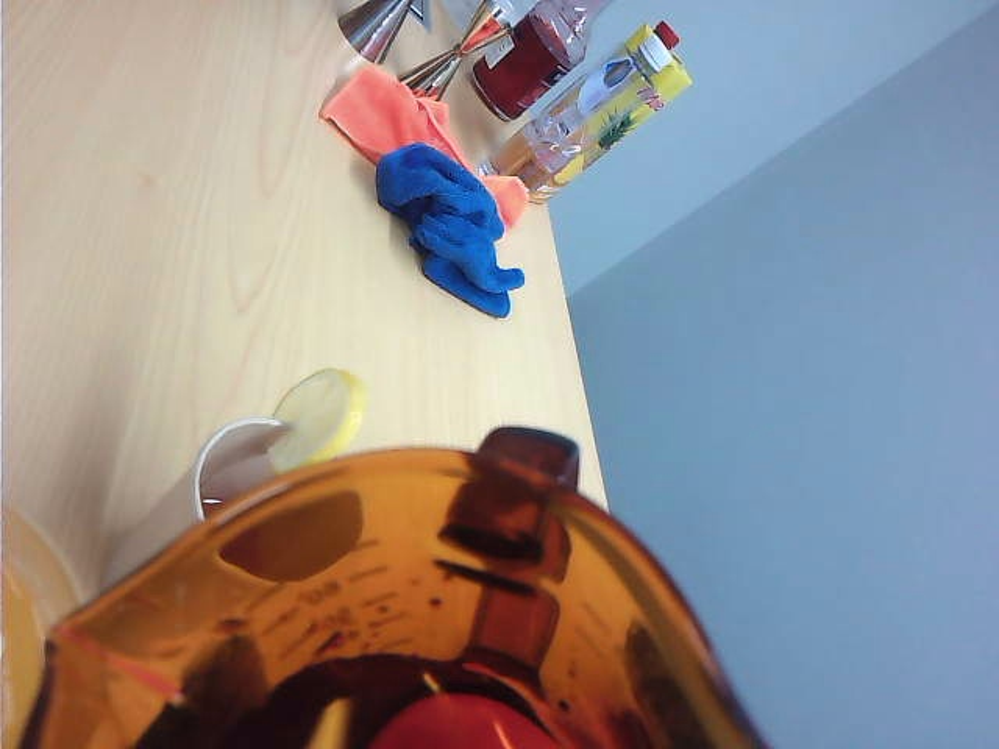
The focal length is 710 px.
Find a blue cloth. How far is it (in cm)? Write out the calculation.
Position in the image: (448, 211)
Edge pixels: (402, 147), (508, 315)
Apparent span = √((508 - 402)² + (315 - 147)²) = 199 px
Physical span ≈ 17.7 cm
Distance = focal length × physical span / apparent span = 710 × 17.7 / 199 = 63.2 cm
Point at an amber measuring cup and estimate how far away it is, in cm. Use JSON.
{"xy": [366, 585], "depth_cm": 8.3}
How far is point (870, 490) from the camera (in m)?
1.598
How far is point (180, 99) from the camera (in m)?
0.489
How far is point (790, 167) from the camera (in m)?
2.195
